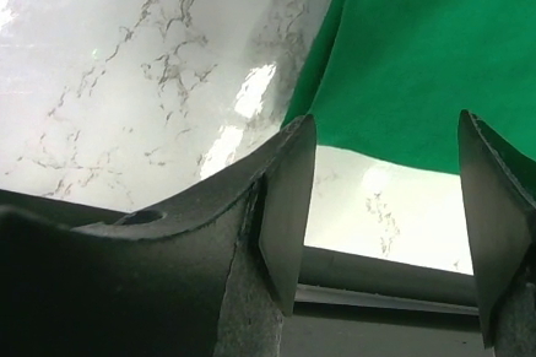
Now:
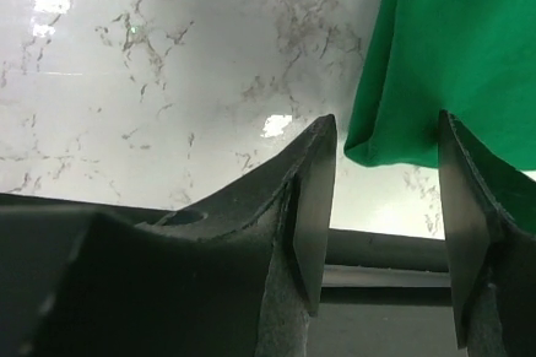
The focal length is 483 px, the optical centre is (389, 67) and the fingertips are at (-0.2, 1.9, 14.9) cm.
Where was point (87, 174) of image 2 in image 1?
[110, 184]
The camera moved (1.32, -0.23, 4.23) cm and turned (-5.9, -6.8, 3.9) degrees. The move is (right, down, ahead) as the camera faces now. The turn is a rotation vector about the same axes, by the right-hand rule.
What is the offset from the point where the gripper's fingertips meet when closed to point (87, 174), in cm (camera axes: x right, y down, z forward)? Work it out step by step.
Same point in image 1: (110, 184)
Lens distortion: small
With the camera's turn undone = (110, 184) rotated by (5.9, 6.8, -3.9) degrees = (193, 143)
Shift in x = 193 - 87 = 106 px
Pixels from centre = 193 - 389 = -196 px
Depth = (focal length * move right - pixels from centre * move ahead) / shift = (483 * 1.32 - (-196) * 4.23) / 106 = (637.56 - (-829.08)) / 106 = 1466.64 / 106 = 13.8 cm
Right of the camera = (x - centre x) * depth / focal length = (87 - 389) * 13.8 / 483 = -8.6 cm
Down from the camera = (y - centre y) * depth / focal length = (174 - 67) * 13.8 / 483 = 3.1 cm
From the fingertips = (right, down, depth) - fingertips = (-8.6, 3.1, 13.8) - (-0.2, 1.9, 14.9) = (-8.4, 1.2, -1.1) cm
Would the fingertips close on that exact spot? no
